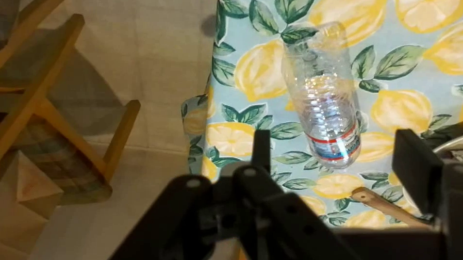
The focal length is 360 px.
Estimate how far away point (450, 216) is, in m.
0.092
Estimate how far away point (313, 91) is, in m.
0.400
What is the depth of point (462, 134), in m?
0.468
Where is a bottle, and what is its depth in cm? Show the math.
Position in the image: (316, 62)
Edges: (293, 103), (353, 92)
Span in the image = √((353 − 293)² + (103 − 92)²) = 61 px
True span ≈ 7.0 cm
Depth = focal length × true span / span in the image = 360 × 7.0 / 61 = 41.3 cm
